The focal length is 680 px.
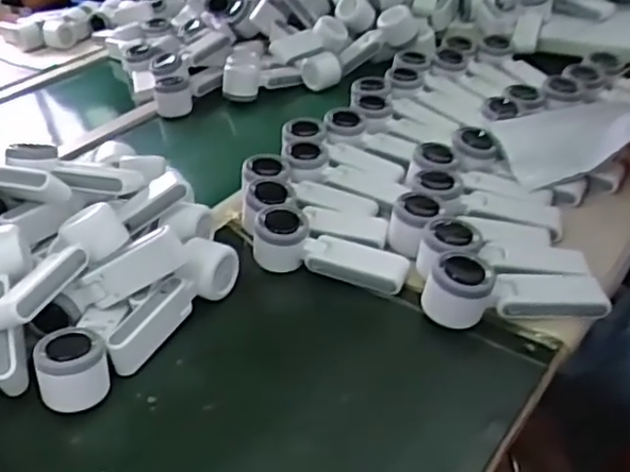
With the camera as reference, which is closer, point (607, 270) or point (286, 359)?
point (286, 359)

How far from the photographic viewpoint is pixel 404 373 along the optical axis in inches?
23.40

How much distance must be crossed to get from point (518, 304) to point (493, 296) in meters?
0.02

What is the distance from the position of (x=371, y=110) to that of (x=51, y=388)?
1.794ft

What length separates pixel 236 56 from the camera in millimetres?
1143

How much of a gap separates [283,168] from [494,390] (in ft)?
1.23

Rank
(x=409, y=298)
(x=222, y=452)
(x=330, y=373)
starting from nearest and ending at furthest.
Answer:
1. (x=222, y=452)
2. (x=330, y=373)
3. (x=409, y=298)

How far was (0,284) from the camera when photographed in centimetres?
61.6

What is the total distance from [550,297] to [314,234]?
0.807ft

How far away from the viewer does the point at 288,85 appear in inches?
44.91

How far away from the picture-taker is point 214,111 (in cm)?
113.6

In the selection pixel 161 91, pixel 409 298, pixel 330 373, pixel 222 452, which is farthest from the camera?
pixel 161 91

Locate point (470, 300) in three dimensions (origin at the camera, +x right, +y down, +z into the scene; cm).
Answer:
(14.4, 6.0, 63.2)

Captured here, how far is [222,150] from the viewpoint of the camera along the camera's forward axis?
1147mm

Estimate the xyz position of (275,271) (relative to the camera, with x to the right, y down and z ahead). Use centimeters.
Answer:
(-4.2, 3.8, 71.7)

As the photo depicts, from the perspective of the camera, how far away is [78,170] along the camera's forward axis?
0.73 meters

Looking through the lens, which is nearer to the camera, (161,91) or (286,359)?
(286,359)

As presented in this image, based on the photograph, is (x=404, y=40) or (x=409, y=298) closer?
(x=409, y=298)

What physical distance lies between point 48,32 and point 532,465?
50.88 inches

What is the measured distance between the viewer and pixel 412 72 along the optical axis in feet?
3.30

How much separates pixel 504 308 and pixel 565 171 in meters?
0.24

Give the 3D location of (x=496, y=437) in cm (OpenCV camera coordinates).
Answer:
(14.1, 15.7, 53.3)

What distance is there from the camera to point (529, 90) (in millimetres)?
930
